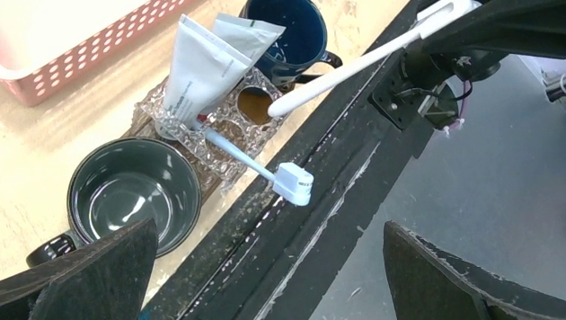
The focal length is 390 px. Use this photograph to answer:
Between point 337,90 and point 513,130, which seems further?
point 513,130

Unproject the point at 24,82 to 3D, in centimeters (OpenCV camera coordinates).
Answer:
(-20.5, -6.2, 30.7)

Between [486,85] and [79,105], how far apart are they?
24.45 inches

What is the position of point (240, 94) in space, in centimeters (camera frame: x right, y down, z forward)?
(-3.8, -5.7, 34.3)

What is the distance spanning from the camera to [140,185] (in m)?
0.34

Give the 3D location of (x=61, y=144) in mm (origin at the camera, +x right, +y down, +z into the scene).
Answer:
(-210, -15, 367)

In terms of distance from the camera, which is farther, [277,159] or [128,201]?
[277,159]

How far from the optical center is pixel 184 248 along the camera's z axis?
15.41 inches

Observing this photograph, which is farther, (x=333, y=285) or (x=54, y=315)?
(x=333, y=285)

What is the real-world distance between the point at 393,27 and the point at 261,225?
38.8 cm

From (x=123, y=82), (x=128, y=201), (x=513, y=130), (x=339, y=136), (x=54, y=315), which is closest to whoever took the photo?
(x=54, y=315)

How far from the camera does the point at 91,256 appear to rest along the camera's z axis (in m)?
0.10

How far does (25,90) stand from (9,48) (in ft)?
0.26

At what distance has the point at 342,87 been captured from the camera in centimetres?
53.6

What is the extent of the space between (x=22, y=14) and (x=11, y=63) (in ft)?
0.18

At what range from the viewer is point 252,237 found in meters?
0.42

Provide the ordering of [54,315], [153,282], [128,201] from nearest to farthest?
[54,315] < [128,201] < [153,282]

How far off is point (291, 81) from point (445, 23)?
0.22 meters

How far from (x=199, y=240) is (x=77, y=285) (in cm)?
31.6

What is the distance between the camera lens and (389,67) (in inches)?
22.67

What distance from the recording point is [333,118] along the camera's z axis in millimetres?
513

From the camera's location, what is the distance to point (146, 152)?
300 millimetres

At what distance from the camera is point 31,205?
1.129ft
